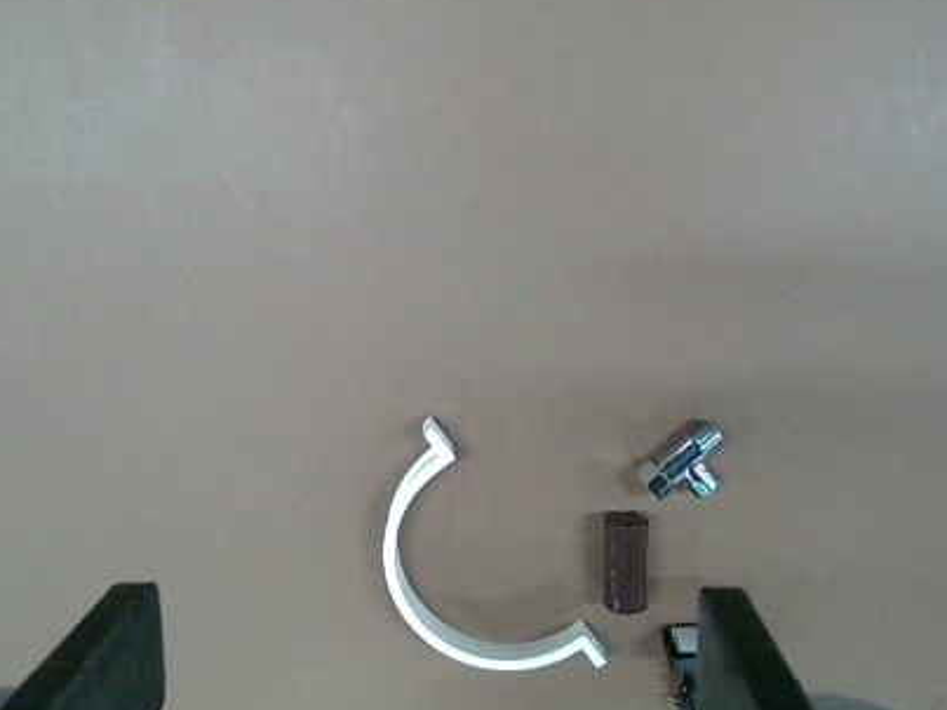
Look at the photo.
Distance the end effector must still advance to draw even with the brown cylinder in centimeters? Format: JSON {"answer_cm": 42.0}
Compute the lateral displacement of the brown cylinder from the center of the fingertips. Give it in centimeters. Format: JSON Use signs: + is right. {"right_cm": 9.9}
